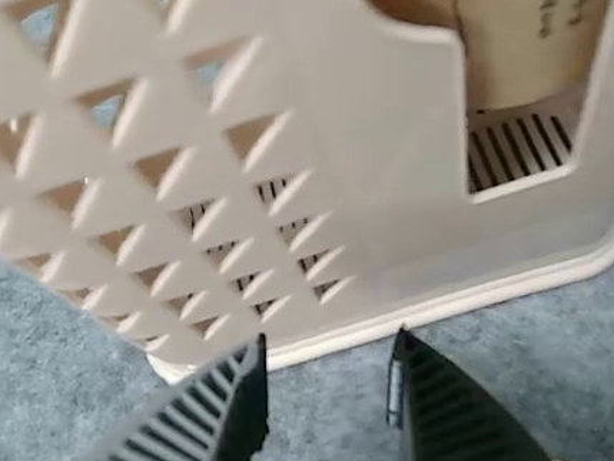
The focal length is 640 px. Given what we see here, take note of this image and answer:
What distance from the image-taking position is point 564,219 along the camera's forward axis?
0.152 metres

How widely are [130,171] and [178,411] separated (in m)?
0.039

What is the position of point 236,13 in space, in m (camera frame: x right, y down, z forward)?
(-0.009, -0.027, 0.082)

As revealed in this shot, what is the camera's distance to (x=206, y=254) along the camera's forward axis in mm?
132

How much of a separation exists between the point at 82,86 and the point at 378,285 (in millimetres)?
92

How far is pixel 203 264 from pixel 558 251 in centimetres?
9.3

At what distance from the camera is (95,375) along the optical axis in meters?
0.203

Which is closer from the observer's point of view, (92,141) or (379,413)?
(92,141)

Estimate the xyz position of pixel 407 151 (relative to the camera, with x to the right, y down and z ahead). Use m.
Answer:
(0.018, -0.014, 0.113)

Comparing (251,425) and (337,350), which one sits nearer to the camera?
(251,425)

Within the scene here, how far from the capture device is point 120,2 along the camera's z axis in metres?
0.078

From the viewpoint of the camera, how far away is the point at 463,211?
136mm

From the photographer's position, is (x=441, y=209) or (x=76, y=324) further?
(x=76, y=324)

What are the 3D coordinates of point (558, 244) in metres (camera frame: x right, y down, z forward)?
(0.064, 0.003, 0.164)

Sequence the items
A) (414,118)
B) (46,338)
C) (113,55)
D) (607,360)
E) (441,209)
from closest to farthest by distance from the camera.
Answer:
(113,55), (414,118), (441,209), (607,360), (46,338)

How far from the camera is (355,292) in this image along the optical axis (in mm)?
161

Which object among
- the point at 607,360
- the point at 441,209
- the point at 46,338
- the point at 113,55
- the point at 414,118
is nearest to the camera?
the point at 113,55

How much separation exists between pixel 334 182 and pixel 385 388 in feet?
0.271

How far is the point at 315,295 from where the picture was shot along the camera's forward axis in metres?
0.159

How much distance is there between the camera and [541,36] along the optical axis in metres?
0.105

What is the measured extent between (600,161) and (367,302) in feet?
0.215

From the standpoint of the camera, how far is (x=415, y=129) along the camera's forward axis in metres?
0.109
